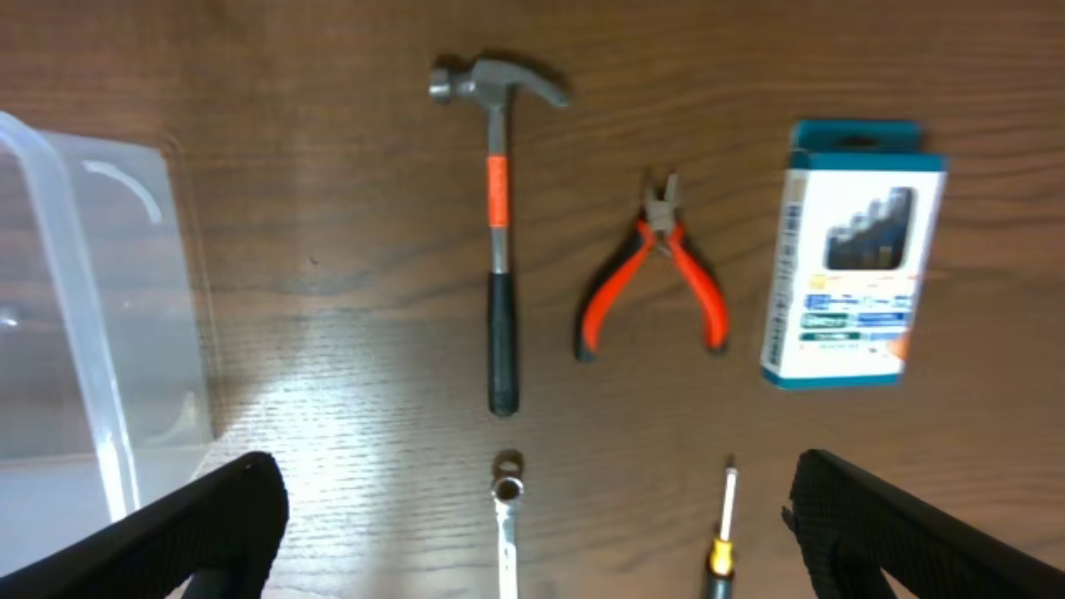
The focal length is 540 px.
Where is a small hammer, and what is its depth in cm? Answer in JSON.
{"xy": [486, 84], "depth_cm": 25.1}
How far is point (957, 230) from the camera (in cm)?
31.8
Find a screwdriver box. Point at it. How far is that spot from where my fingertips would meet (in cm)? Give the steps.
Where the fingertips would meet: at (526, 495), depth ≈ 9.5 cm
Screwdriver box: at (862, 182), depth ≈ 28.1 cm
Forward = object depth - fingertip depth = 28.1 - 9.5 = 18.6 cm
Right of the fingertips ≈ 17.6 cm
Down from the fingertips ≈ -9.5 cm
Distance = √(forward² + right² + down²) = √(18.6² + 17.6² + (-9.5)²) = 27.3 cm
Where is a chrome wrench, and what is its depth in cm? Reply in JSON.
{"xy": [508, 488], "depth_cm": 31.3}
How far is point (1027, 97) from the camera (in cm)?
30.2
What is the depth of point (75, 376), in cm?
27.5
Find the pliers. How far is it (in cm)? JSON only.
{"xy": [659, 233], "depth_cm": 29.1}
